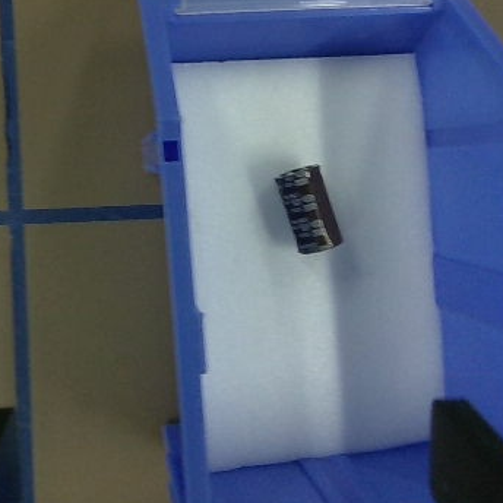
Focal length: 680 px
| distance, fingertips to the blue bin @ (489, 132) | 31.3cm. |
